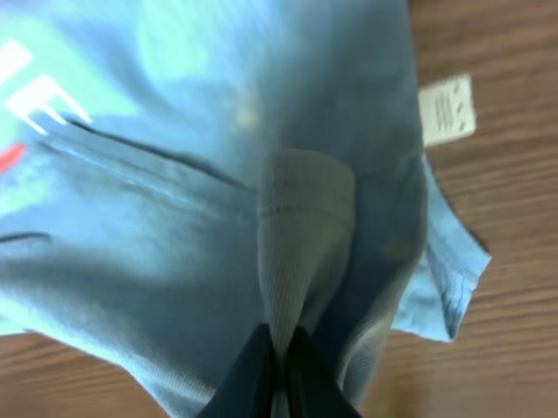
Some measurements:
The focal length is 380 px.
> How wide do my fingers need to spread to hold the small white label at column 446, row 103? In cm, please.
About 2.1 cm across.
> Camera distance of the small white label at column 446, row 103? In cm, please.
I'd estimate 15.9 cm.
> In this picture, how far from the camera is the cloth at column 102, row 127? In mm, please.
It's roughly 174 mm from the lens.
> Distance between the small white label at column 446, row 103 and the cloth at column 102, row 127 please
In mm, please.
Straight line: 154 mm.
